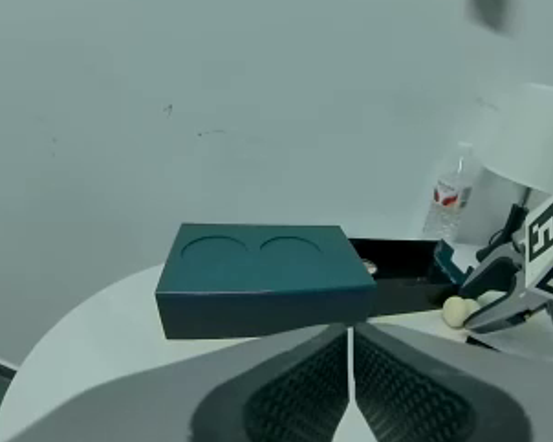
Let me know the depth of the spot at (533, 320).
12.5 inches
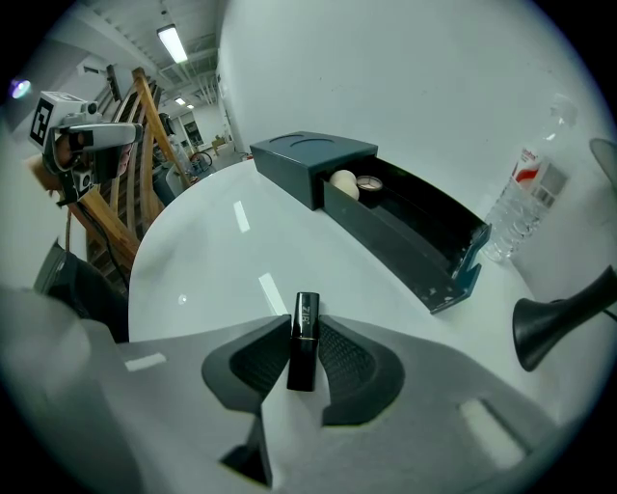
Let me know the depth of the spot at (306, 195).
8.3 inches
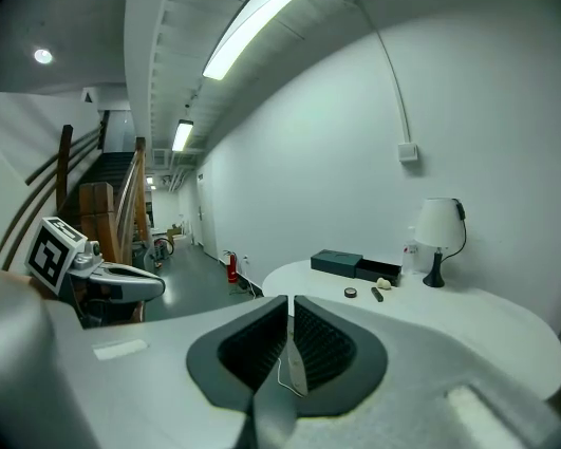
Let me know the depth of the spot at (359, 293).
21.8 inches
